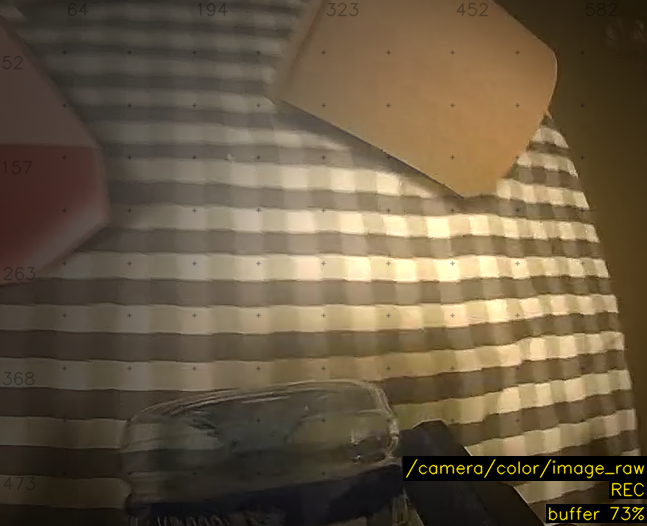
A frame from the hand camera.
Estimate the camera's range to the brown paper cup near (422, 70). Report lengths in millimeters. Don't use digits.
one hundred sixty-four millimetres
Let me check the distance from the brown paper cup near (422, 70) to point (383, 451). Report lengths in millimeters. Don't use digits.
one hundred sixteen millimetres
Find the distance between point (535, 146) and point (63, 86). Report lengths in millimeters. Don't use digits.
two hundred twenty-six millimetres
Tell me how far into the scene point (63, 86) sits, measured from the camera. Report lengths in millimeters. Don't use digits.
one hundred eighty-seven millimetres
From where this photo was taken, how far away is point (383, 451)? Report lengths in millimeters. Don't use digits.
one hundred nine millimetres
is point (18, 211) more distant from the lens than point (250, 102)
no
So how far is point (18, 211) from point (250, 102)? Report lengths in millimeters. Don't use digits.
one hundred ten millimetres
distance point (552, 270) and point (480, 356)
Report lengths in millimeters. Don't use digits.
sixty-three millimetres
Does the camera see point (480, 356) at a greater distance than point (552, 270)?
no
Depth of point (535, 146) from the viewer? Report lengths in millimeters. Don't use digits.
two hundred sixty millimetres
